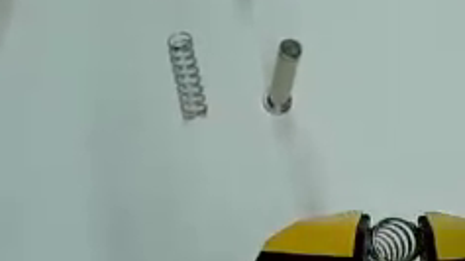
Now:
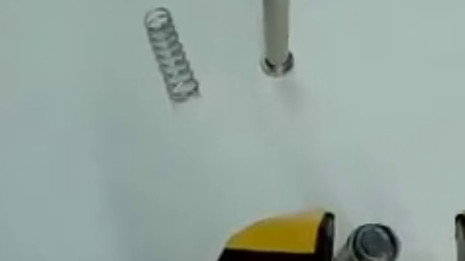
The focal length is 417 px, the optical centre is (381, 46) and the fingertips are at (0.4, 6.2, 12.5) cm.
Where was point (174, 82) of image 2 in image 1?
[187, 101]
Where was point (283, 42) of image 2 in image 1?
[286, 89]
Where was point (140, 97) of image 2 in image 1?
[151, 108]
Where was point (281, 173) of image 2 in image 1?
[269, 203]
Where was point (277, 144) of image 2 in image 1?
[266, 173]
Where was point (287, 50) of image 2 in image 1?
[288, 94]
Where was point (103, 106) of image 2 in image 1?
[120, 109]
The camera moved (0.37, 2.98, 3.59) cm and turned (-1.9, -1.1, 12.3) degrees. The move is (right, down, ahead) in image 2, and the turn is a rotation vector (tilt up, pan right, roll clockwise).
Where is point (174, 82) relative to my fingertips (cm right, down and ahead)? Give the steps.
In image 1: (187, 101)
Lens distortion: too large to triangulate
Depth: about 19.1 cm
Right of the camera: about -10.4 cm
Down from the camera: about 1.9 cm
Offset = (right, down, depth) - fingertips = (-10.4, 1.9, 19.1) - (0.4, 6.2, 12.5) = (-10.8, -4.3, 6.6) cm
If I closed now, would that point be between the fingertips? no
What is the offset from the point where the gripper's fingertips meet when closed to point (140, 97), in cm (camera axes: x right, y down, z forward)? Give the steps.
In image 1: (151, 108)
Lens distortion: too large to triangulate
Depth: about 18.2 cm
Right of the camera: about -12.0 cm
Down from the camera: about 2.6 cm
Offset = (right, down, depth) - fingertips = (-12.0, 2.6, 18.2) - (0.4, 6.2, 12.5) = (-12.4, -3.6, 5.7) cm
If I closed now, would that point be between the fingertips? no
